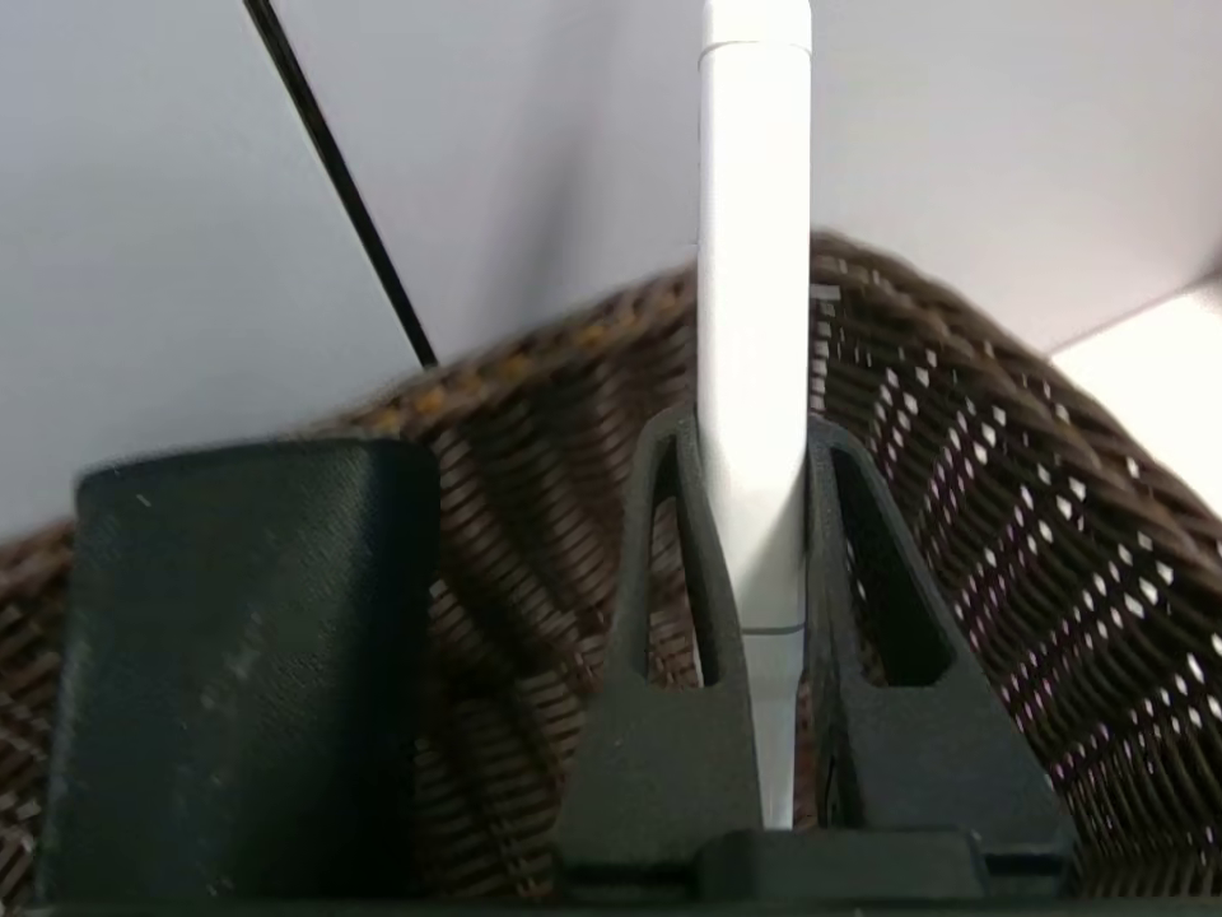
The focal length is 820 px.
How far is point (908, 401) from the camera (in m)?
0.204
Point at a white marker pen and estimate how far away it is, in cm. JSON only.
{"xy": [752, 317], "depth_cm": 14.5}
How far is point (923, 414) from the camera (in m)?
0.201
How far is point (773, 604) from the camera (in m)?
0.150
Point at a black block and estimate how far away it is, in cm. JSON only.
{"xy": [239, 661], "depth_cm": 14.4}
